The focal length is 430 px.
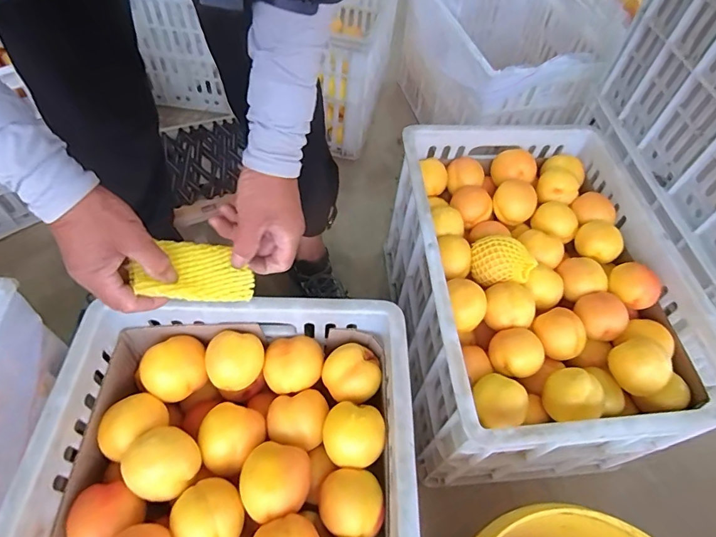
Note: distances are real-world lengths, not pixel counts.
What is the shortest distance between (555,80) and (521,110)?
0.274 ft

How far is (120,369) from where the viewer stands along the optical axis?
50.7 centimetres

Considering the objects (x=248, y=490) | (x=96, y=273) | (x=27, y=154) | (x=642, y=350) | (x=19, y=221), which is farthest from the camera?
(x=19, y=221)

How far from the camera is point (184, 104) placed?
113.4 centimetres

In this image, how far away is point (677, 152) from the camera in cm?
62.6

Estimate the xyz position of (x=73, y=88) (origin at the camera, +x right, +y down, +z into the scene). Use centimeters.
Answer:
(-33.8, -21.4, 50.8)

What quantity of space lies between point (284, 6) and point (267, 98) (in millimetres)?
64

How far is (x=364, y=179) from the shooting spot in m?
1.067

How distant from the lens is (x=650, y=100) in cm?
67.8

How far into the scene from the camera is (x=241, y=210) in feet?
1.229

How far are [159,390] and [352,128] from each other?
2.411ft

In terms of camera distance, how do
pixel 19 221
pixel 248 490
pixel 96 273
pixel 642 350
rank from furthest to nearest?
pixel 19 221
pixel 642 350
pixel 248 490
pixel 96 273

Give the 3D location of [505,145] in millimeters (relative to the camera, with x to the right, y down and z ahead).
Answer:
(253, -211, 727)

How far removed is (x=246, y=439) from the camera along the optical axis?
0.461 m

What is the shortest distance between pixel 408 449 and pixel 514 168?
50.1cm

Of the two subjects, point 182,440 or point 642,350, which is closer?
point 182,440

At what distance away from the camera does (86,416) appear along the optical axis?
1.459ft

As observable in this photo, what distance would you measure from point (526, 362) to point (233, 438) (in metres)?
0.353

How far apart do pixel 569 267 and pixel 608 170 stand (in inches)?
8.23

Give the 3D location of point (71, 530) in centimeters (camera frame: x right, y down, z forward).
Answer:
(-27.0, 24.8, 40.4)

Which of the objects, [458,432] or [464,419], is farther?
[458,432]

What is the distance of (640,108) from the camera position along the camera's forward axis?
69.9 cm

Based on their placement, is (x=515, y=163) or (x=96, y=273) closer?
(x=96, y=273)
